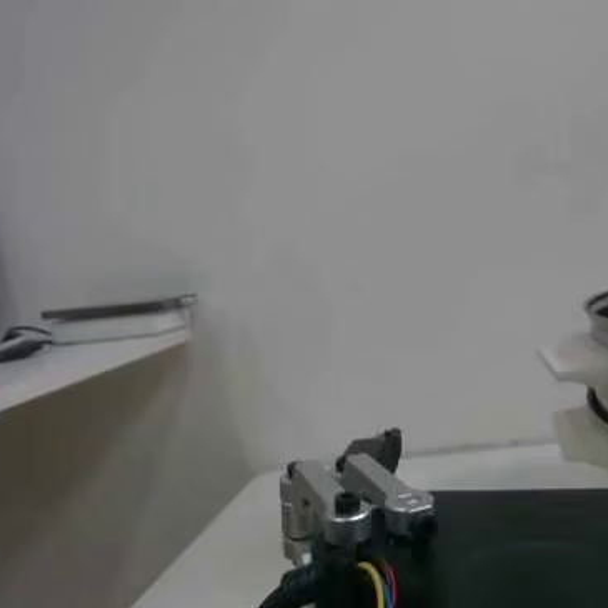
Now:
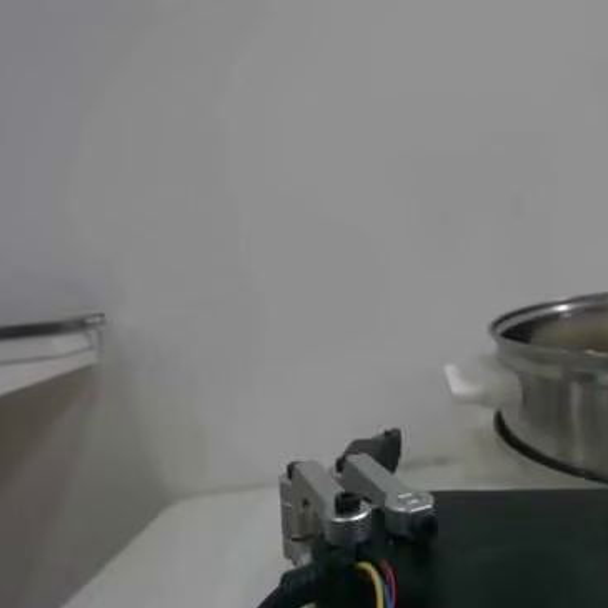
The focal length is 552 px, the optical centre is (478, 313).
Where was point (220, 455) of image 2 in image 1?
[301, 430]
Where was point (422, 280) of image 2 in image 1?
[497, 263]
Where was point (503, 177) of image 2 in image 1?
[580, 158]
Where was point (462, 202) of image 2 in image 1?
[538, 184]
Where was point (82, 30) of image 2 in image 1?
[178, 24]
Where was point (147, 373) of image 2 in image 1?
[235, 351]
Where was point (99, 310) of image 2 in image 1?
[192, 291]
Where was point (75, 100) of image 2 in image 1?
[171, 91]
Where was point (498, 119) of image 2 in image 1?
[576, 98]
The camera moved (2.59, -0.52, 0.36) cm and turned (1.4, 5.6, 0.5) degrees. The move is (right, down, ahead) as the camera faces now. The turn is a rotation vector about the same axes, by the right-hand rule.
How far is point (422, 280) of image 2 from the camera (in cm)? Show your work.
Same point in image 1: (497, 263)
Lens distortion: small
Corrected for the turn = (497, 263) rotated by (-1.4, -5.6, -0.5) degrees = (443, 277)
Shift in x = 443 − 422 = 21 px
Pixels from centre = 443 − 478 = -35 px
Depth = (focal length × move right − pixels from centre × move ahead) ÷ shift = (552 × 2.59 − (-35) × 0.36) ÷ 21 = (1429.68 − (-12.6)) ÷ 21 = 1442.28 ÷ 21 = 68.7 cm
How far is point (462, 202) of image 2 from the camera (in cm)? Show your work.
Same point in image 1: (538, 184)
Lens distortion: small
Corrected for the turn = (538, 184) rotated by (-1.4, -5.6, -0.5) degrees = (483, 199)
Shift in x = 483 − 462 = 21 px
Pixels from centre = 483 − 478 = 5 px
Depth = (focal length × move right − pixels from centre × move ahead) ÷ shift = (552 × 2.59 − 5 × 0.36) ÷ 21 = (1429.68 − 1.8) ÷ 21 = 1427.88 ÷ 21 = 68.0 cm
